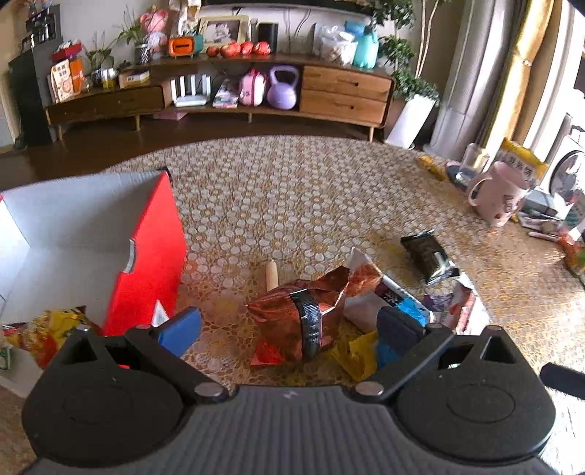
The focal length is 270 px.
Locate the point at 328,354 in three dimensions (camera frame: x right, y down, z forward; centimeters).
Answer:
(3.6, 10.0, 23.4)

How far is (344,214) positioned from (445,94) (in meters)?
1.57

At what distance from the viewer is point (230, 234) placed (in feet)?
1.07

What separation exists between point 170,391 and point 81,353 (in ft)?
0.15

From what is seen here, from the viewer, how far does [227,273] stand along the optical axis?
0.29 metres

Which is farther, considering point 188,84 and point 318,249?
point 188,84

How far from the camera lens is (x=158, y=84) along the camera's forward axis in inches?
51.45

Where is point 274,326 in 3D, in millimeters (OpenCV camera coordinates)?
(-10, 56, 178)

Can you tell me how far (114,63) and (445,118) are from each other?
93.21 inches

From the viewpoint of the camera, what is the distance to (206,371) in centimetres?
21.3

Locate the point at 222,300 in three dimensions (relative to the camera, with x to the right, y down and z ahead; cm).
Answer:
(-6.6, 5.7, 26.4)

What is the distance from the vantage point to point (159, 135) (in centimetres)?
151.1

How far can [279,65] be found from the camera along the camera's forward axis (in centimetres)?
130.3

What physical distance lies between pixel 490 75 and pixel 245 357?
1763mm

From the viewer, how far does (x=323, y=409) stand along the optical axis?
5.0 centimetres

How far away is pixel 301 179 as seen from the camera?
0.42 m

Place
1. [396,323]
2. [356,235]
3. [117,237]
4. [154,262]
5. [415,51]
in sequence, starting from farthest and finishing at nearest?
1. [415,51]
2. [356,235]
3. [117,237]
4. [154,262]
5. [396,323]

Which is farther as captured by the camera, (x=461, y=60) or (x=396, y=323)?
(x=461, y=60)

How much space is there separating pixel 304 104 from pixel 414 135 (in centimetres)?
73.1

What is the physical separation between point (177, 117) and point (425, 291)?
188.5cm

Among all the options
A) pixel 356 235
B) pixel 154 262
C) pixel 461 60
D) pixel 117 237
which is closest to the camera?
pixel 154 262

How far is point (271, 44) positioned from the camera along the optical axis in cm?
133.8

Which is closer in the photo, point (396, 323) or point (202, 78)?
point (396, 323)
